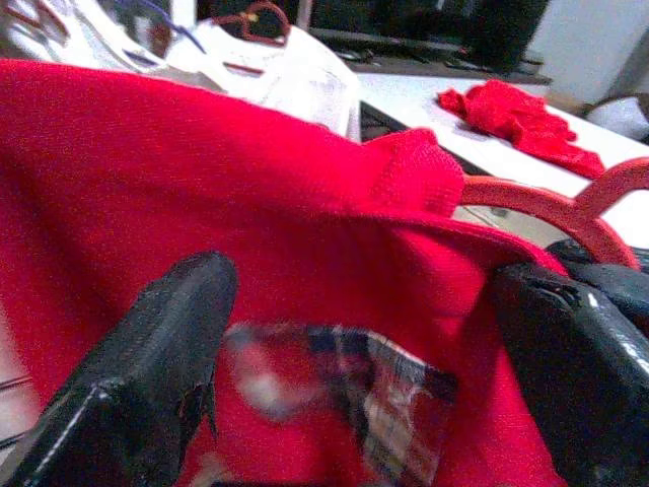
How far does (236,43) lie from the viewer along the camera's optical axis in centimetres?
72.6

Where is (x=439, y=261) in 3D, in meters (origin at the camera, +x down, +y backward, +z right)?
(0.004, -0.097, 0.026)

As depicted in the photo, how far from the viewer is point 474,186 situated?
11.9cm

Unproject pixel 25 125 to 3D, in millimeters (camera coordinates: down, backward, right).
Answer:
(-27, -96, -70)

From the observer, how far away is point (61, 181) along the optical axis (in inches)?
4.05

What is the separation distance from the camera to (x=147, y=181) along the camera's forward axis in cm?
10.0

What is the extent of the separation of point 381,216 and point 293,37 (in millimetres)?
707

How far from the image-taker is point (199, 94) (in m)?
0.091

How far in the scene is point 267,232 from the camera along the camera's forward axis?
10.7 cm

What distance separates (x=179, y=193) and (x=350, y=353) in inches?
2.67

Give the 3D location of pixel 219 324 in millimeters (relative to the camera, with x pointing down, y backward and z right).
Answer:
(17, -90, -24)

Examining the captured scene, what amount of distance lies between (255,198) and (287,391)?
0.076 m

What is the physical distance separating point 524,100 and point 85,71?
90.3cm

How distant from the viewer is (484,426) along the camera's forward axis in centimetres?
10.8

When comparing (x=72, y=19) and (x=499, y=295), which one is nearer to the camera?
(x=499, y=295)

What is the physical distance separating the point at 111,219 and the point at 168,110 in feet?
0.115

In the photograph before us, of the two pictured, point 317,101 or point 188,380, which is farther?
point 317,101

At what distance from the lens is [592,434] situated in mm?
65

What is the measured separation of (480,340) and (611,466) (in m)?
0.041

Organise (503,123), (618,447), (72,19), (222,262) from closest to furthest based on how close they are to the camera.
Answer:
(618,447) < (222,262) < (72,19) < (503,123)

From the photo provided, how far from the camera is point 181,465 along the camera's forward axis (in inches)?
2.82

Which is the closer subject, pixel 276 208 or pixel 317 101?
pixel 276 208

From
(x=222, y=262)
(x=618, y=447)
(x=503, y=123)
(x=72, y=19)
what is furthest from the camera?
(x=503, y=123)
